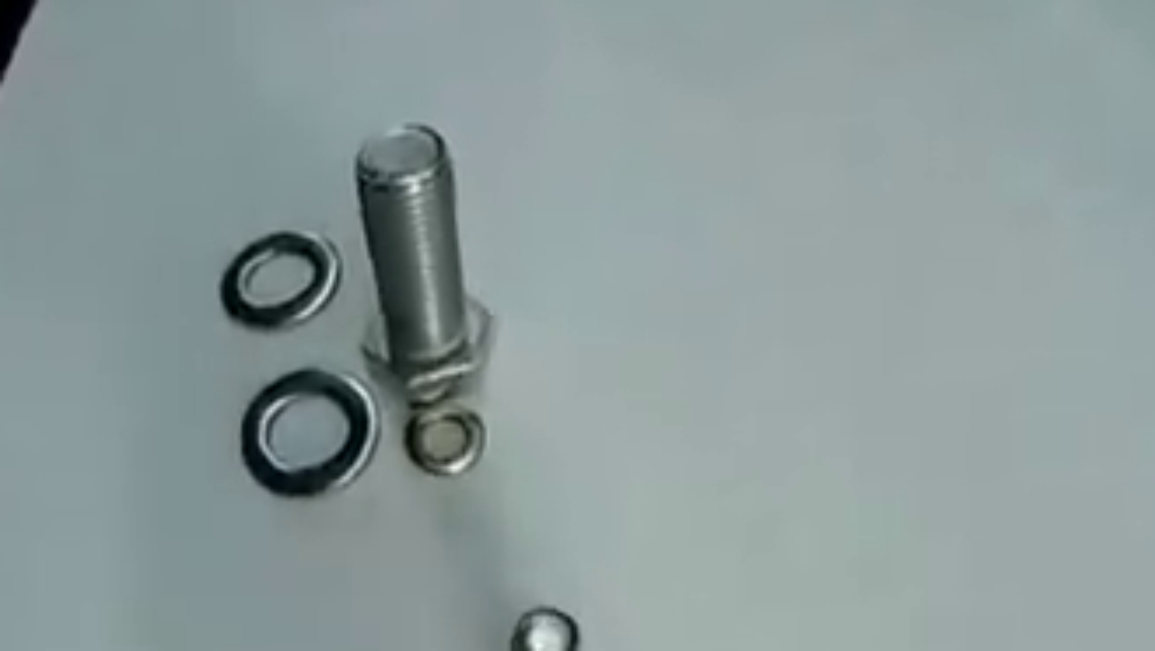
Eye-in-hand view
Scanning upward from the bottom edge of the image, which of the small metal washer at <449, 418> or the short metal cylinder at <404, 173> do you hit first? the small metal washer
Compared with the right side of the image, does the left side show more or less of the short metal cylinder at <404, 173>? more
For the longest reach from an image edge to the short metal cylinder at <404, 173>, should the arm enter from the right or left edge? right
